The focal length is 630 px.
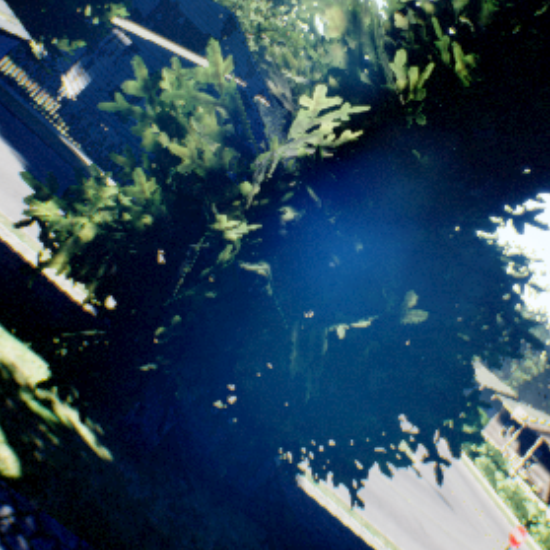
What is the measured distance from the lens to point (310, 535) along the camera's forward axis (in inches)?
472

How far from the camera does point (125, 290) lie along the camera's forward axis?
9.15 metres

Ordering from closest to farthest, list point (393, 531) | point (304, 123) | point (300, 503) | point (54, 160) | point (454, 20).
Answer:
1. point (304, 123)
2. point (454, 20)
3. point (300, 503)
4. point (393, 531)
5. point (54, 160)

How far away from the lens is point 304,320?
717 cm

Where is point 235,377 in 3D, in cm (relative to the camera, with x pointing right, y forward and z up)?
(-43, 810, -114)

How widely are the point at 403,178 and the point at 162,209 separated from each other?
120 inches

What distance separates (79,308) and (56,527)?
3661 millimetres

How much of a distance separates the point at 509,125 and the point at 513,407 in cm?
5982

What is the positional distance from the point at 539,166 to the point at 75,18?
2088cm

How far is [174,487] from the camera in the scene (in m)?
10.1

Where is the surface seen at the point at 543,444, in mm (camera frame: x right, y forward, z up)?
(24042, 58207, -14547)

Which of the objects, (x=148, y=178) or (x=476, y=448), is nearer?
(x=148, y=178)

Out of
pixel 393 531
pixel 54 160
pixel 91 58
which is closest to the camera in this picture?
pixel 393 531

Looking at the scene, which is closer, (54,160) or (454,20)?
(454,20)

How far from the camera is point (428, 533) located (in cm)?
1985

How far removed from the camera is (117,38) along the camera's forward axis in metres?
28.9

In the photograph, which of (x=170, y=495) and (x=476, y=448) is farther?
(x=476, y=448)

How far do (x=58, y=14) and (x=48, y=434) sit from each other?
59.5 feet

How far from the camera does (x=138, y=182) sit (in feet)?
24.7

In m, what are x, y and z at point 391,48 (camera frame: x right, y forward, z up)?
(1.65, 8.40, 3.22)

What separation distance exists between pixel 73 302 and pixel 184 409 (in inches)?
92.7

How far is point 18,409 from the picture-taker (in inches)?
339

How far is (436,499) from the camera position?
24.7 m
